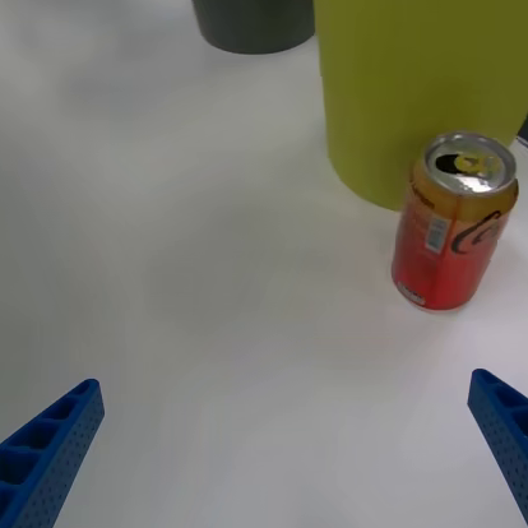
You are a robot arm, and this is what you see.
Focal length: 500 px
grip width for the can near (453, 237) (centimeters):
6
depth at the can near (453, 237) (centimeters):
30
